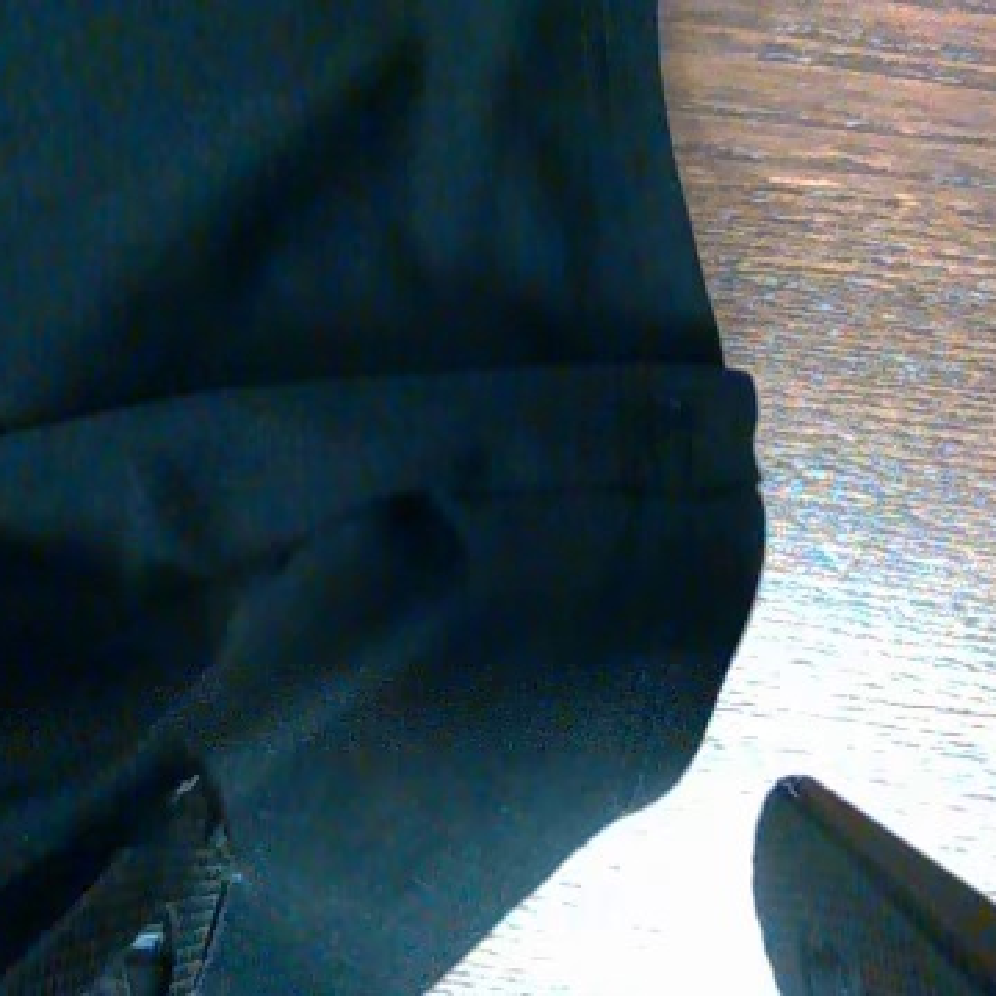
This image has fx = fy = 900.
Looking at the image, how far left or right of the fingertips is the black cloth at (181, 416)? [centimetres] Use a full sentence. The TCP must translate sideways to align with the black cloth at (181, 416), by 4.3 centimetres left.
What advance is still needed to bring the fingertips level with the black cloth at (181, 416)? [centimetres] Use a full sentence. Along the gripper's pointing direction, the black cloth at (181, 416) lies ahead of the fingertips by 4.9 centimetres.
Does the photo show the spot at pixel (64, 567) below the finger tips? No.
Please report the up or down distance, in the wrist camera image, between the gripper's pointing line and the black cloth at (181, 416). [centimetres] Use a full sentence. Aligning the fingers with the black cloth at (181, 416), as seen in the wrist camera, takes a vertical move of 2.8 centimetres up.
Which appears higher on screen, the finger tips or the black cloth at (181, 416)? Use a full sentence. In the image, the black cloth at (181, 416) appears higher than the finger tips.
